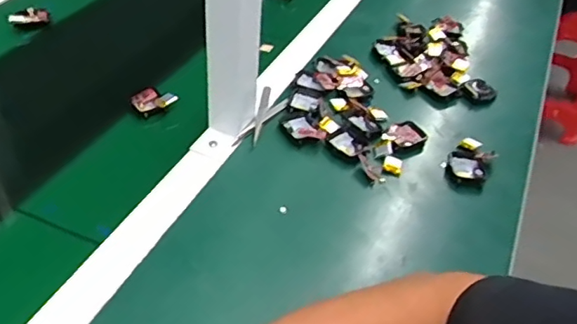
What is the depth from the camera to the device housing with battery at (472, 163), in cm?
60.4
